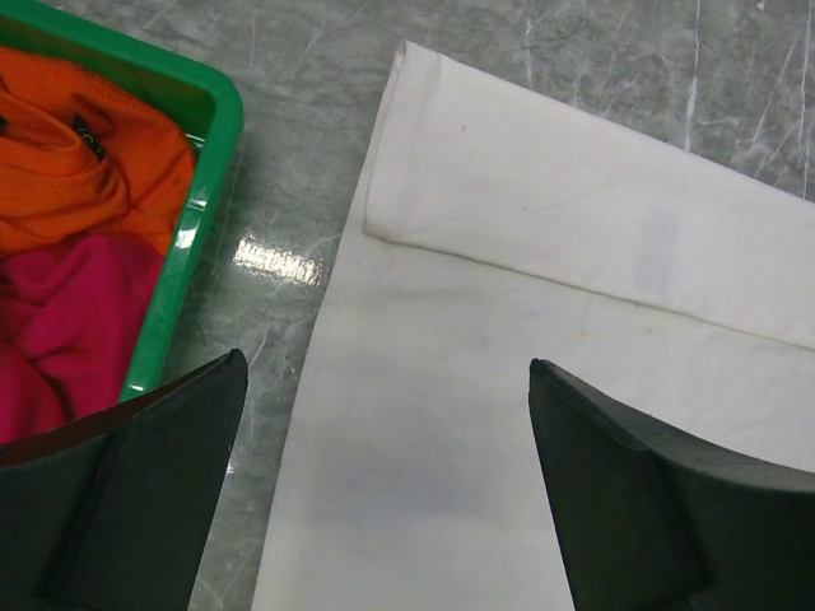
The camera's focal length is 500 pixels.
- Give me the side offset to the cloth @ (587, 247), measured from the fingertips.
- 12.2cm right
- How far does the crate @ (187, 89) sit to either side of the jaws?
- 9.4cm left
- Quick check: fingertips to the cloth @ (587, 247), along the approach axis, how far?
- 15.6cm
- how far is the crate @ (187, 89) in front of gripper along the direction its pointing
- 13.5cm
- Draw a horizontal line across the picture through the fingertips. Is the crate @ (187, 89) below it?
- no
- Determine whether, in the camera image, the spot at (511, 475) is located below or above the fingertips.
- below
